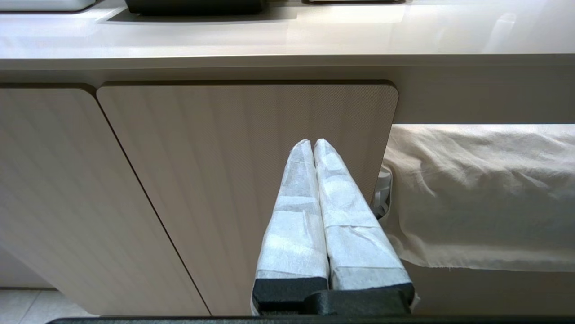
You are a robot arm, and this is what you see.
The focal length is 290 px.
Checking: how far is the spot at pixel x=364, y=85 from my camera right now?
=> 37.5 centimeters.
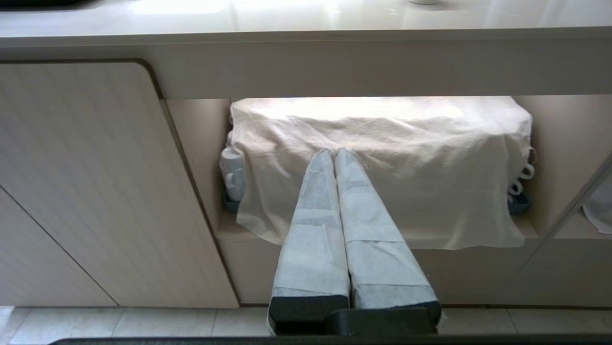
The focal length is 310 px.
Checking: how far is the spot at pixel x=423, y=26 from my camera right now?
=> 43.8 centimeters.
